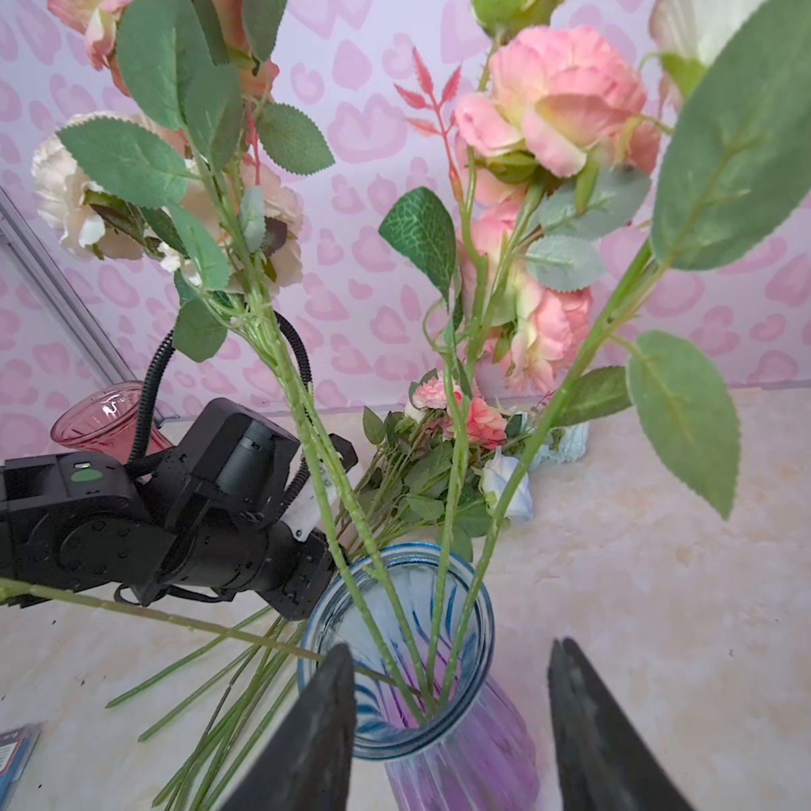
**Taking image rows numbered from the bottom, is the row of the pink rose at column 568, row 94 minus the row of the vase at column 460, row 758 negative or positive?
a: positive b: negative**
a

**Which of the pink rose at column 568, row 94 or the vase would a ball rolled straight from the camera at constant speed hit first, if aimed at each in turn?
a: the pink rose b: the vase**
a

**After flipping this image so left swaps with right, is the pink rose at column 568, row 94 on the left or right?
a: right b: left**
b

